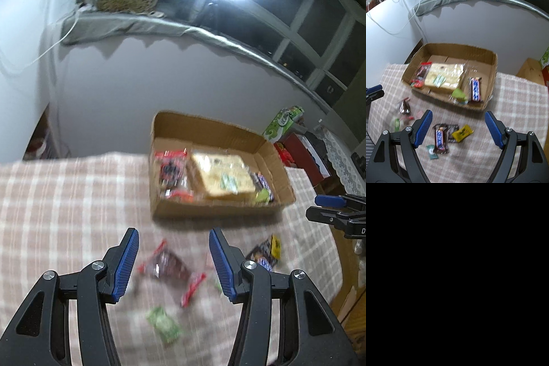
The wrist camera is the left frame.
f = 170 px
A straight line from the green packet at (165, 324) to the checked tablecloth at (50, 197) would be 23 cm long.
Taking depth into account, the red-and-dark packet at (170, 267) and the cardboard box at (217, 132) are 26 cm apart.
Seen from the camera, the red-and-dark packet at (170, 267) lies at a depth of 20 cm.
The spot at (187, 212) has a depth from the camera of 23 cm.
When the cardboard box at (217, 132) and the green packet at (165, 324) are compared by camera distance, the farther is the cardboard box.
